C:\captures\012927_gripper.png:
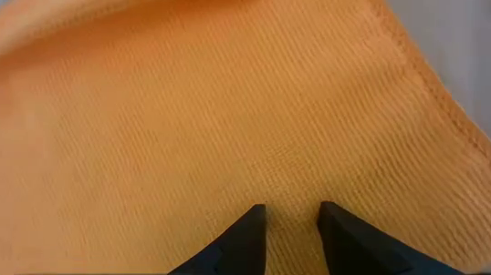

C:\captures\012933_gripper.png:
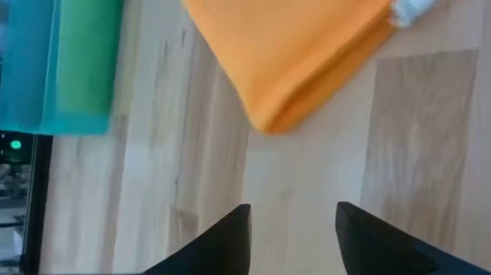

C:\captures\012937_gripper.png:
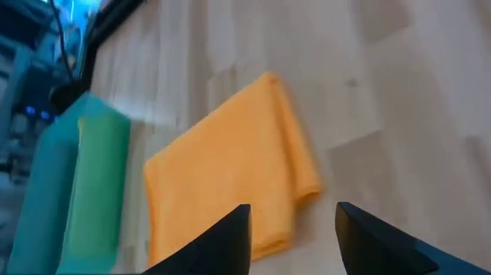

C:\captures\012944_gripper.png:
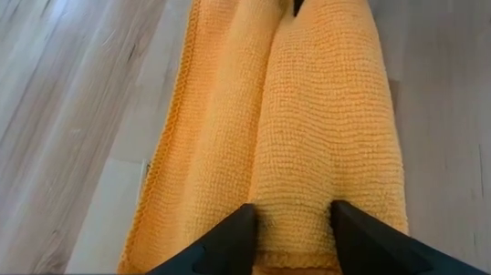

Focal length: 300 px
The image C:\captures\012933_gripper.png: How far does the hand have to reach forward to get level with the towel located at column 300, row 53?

98 mm

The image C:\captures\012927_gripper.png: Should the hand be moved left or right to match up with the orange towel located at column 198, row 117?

Left

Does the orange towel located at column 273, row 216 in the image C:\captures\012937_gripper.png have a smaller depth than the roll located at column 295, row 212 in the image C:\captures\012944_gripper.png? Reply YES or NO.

NO

